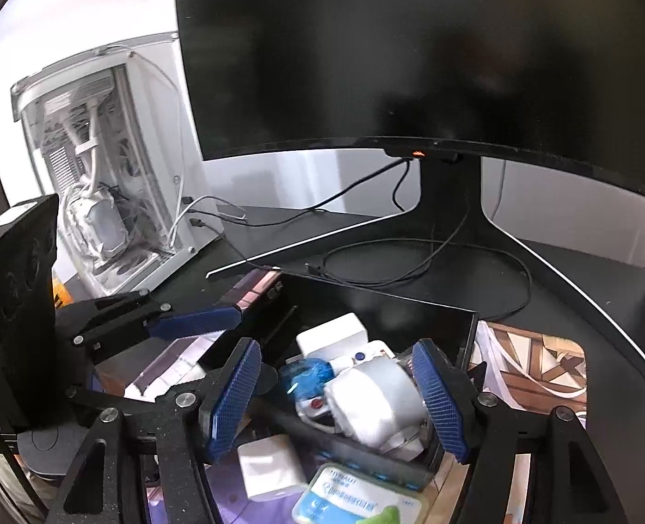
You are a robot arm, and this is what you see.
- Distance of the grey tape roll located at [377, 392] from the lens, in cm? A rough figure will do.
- roughly 14 centimetres
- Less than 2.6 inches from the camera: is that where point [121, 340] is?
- nope
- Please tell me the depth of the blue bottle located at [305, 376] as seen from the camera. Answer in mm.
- roughly 197 millimetres
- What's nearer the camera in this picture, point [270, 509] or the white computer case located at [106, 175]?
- point [270, 509]
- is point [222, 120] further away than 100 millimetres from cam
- yep
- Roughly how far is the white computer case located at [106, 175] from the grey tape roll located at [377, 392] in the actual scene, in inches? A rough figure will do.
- roughly 24 inches
